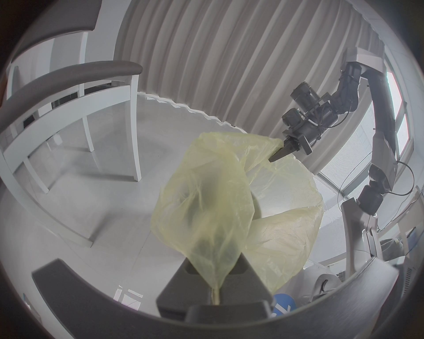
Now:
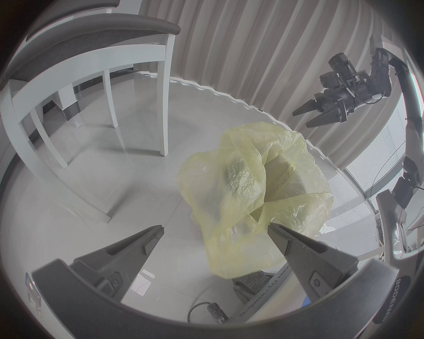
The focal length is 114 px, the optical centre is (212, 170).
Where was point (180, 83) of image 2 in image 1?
[156, 100]
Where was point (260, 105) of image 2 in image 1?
[233, 121]
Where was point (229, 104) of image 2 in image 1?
[203, 122]
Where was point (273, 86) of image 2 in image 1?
[245, 103]
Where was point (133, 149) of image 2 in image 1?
[109, 175]
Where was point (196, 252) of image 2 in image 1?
[172, 270]
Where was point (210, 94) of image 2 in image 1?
[185, 112]
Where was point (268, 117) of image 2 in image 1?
[240, 131]
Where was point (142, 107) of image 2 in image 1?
[118, 128]
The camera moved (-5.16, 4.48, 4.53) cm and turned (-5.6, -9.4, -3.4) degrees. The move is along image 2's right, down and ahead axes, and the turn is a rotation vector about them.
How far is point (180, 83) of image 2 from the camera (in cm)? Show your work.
In image 1: (156, 100)
Lens distortion: too large to triangulate
Estimated depth ≈ 114.9 cm
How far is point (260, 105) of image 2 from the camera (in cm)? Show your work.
In image 1: (233, 121)
Lens distortion: too large to triangulate
Estimated depth ≈ 115.3 cm
